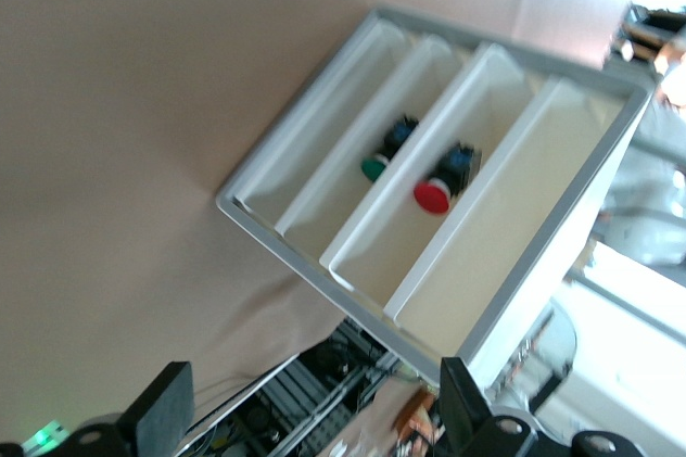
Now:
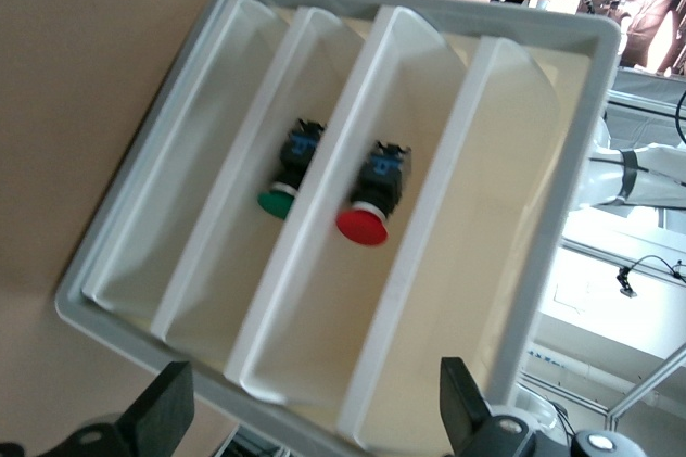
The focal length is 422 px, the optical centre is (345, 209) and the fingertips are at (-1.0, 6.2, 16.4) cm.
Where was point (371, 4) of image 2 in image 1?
[476, 38]
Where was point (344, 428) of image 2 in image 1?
[389, 312]
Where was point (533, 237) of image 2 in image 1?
[540, 228]
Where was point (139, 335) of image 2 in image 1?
[267, 229]
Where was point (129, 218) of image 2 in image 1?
[274, 156]
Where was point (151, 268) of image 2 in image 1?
[279, 194]
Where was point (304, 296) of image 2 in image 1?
[378, 236]
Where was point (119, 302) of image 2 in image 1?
[256, 209]
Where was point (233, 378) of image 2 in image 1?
[325, 264]
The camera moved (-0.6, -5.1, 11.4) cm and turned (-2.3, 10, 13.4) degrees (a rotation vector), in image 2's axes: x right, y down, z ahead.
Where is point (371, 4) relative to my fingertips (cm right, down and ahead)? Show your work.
Match in image 1: (476, 38)
Lens distortion: small
Without the rotation = (476, 38) rotated by (2.3, -10, -13.4) degrees = (357, 6)
Parallax in x = 357 − 371 = -14 px
Pixels from centre = 357 − 345 = 12 px
Depth = (focal length × move right − pixels from centre × move ahead) ÷ parallax = (422 × (-0.6) − 12 × 11.4) ÷ (-14) = (-253.2 − 136.8) ÷ (-14) = -390 ÷ (-14) = 27.9 cm
Right of the camera ≈ 1.8 cm
Down from the camera ≈ -13.7 cm
From the fingertips = (right, down, depth) − fingertips = (1.8, -13.7, 27.9) − (-1.0, 6.2, 16.4) = (2.8, -19.9, 11.5) cm
Would the fingertips close on that exact spot? no
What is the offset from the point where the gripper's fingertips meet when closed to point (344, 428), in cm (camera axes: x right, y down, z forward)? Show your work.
Match in image 1: (389, 312)
Lens distortion: small
Without the rotation = (389, 312) rotated by (2.3, -10, -13.4) degrees = (336, 289)
Parallax in y = 289 − 428 = -139 px
Pixels from centre = 289 − 209 = 80 px
Depth = (focal length × move down − pixels from centre × move ahead) ÷ parallax = (422 × (-5.1) − 80 × 11.4) ÷ (-139) = (-2152.2 − 912) ÷ (-139) = -3064.2 ÷ (-139) = 22.0 cm
Right of the camera = (x − centre x) × depth ÷ focal length = (344 − 345) × 22.0 ÷ 422 = -0.1 cm
Down from the camera = (y − centre y) × depth ÷ focal length = (428 − 209) × 22.0 ÷ 422 = 11.4 cm
From the fingertips = (right, down, depth) − fingertips = (-0.1, 11.4, 22.0) − (-1.0, 6.2, 16.4) = (0.9, 5.2, 5.6) cm
Would the fingertips close on that exact spot? no
